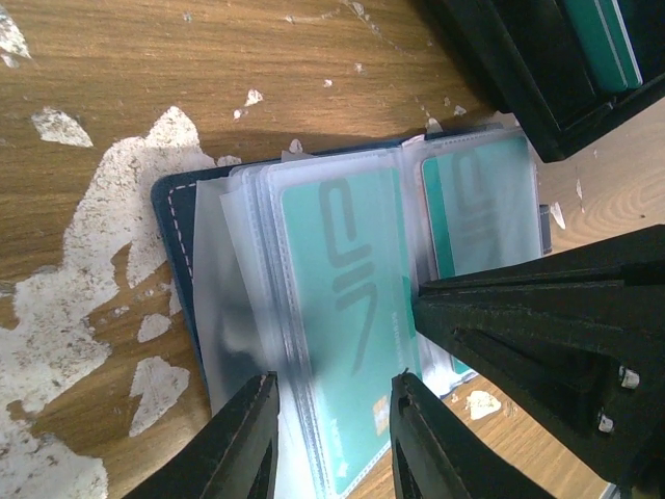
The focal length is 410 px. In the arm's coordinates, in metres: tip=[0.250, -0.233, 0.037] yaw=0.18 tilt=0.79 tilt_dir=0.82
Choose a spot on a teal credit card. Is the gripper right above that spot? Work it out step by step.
Teal credit card: pixel (345, 224)
Where the gripper would land: (301, 385)
Gap right in the picture ≈ 0.015 m
Gap up in the picture ≈ 0.042 m
Picture right, in the arm's axes = (cos(yaw), sin(yaw)) = (cos(0.18), sin(0.18)) = (0.984, 0.179)
Picture up, in the arm's axes = (-sin(yaw), cos(yaw)) = (-0.179, 0.984)
Move = gap right × picture right + gap up × picture up = 0.015 × (0.984, 0.179) + 0.042 × (-0.179, 0.984) = (0.007, 0.044) m
Target = tip + move = (0.250, -0.233) + (0.007, 0.044) = (0.257, -0.189) m
Length of the move = √(0.007² + 0.044²) = 0.045 m
Lined up (within 0.02 m)? 0.045 ≥ 0.02, so no
